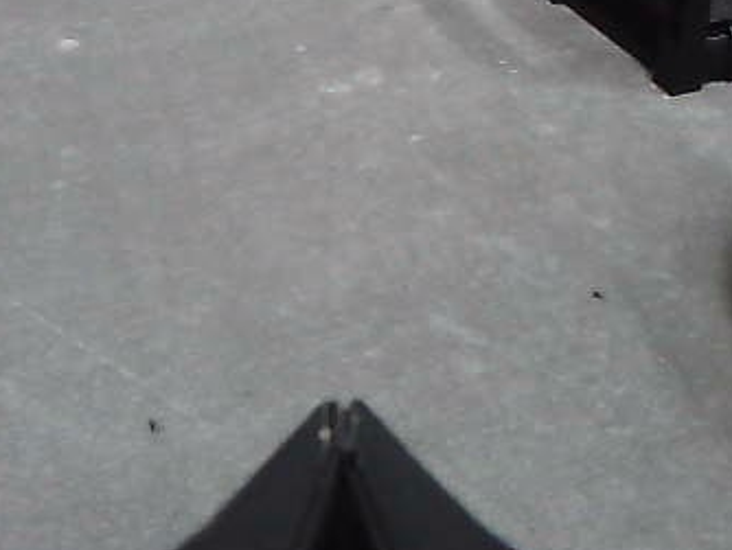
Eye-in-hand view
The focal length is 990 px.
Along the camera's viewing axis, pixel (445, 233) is 34.9 centimeters out.
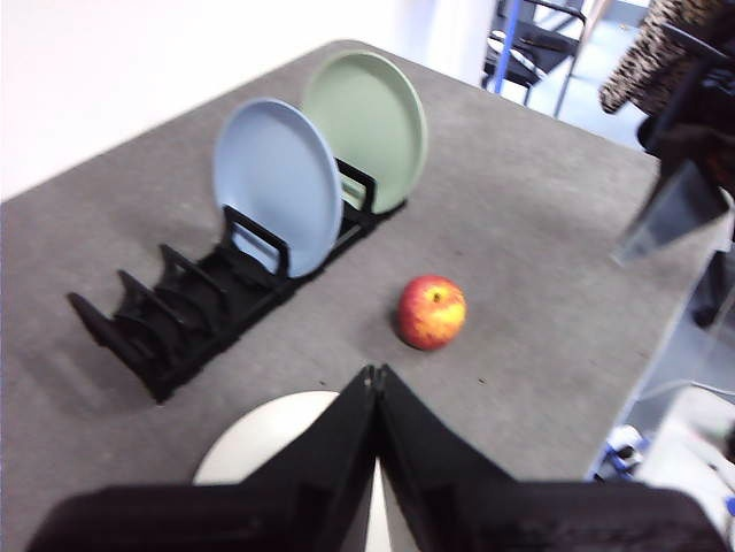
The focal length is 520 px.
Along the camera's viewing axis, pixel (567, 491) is 5.6 centimeters out.
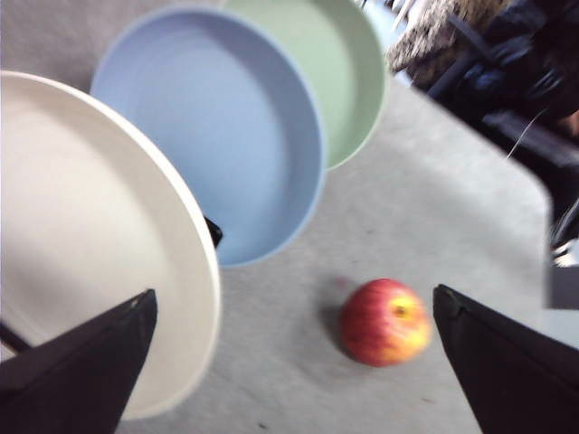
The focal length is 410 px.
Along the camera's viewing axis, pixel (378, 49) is 38.9 centimeters out.
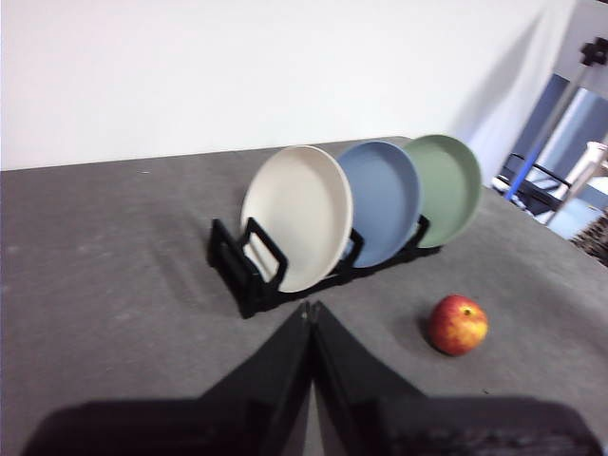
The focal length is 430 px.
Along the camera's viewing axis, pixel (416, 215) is 60.6 centimeters out.
